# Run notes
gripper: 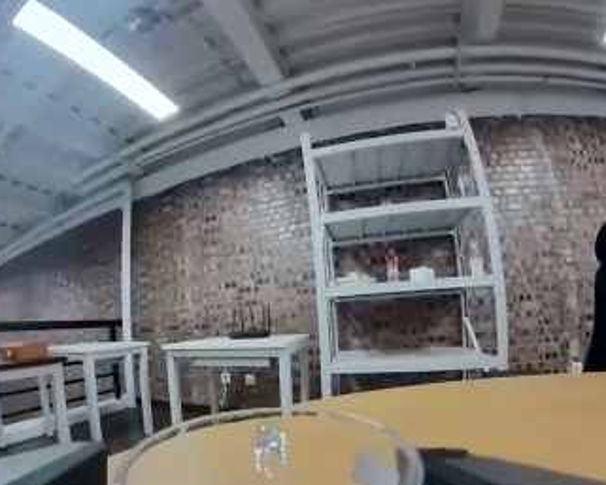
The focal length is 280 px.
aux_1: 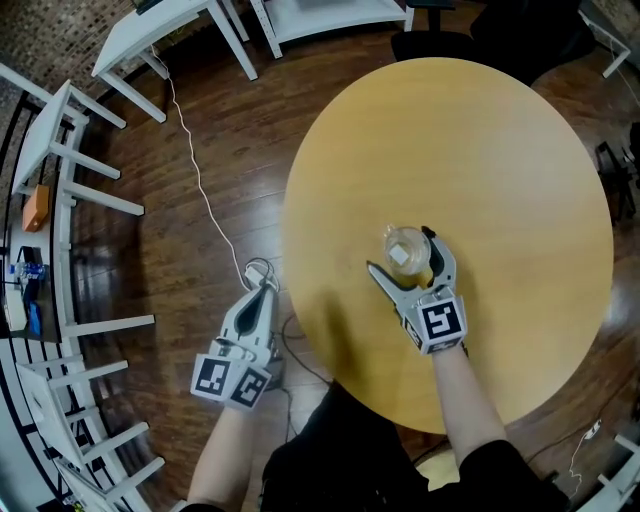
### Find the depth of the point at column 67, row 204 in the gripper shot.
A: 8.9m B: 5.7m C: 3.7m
C

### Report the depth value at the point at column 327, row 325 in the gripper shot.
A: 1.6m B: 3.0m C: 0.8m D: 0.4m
A

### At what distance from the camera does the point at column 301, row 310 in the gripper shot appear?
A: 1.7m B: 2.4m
B

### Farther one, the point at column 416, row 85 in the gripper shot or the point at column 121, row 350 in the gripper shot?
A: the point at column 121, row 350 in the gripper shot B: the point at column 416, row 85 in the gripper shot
B

